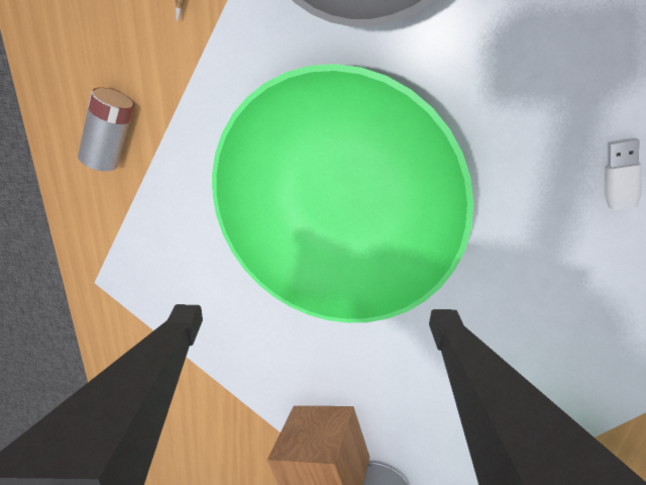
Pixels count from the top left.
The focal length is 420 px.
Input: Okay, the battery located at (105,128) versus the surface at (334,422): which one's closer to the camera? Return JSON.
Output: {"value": "battery located at (105,128)"}
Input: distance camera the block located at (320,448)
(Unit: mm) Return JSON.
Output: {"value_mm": 311}
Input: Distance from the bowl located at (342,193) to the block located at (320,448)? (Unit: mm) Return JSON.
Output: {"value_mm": 188}
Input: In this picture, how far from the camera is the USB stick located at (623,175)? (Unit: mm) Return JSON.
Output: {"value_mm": 210}
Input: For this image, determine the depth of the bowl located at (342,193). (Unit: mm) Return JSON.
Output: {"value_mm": 265}
